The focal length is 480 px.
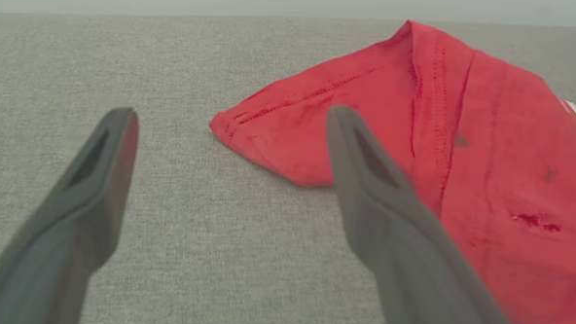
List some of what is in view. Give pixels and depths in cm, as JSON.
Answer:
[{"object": "garment", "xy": [564, 210], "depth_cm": 21.6}]

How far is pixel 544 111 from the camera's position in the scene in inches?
9.49

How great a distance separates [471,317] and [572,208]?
7.08 inches

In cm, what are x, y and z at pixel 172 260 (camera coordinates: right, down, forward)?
(-5.4, 4.5, 22.5)

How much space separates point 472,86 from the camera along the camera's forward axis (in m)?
0.250

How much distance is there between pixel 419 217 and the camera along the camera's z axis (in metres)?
0.079

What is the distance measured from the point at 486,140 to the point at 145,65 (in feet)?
0.766

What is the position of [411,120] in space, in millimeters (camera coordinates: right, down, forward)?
(65, -23, 260)

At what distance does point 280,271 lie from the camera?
0.748ft

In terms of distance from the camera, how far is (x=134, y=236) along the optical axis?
230 millimetres

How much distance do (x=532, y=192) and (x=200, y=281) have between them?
0.152m

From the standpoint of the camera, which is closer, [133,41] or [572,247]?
[572,247]

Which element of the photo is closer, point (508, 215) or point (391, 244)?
point (391, 244)

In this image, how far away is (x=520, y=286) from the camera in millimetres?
201

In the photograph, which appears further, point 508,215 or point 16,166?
point 16,166

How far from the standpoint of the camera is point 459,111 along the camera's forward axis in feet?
0.814

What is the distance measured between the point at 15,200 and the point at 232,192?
0.365 feet

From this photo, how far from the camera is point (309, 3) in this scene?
2.016 ft
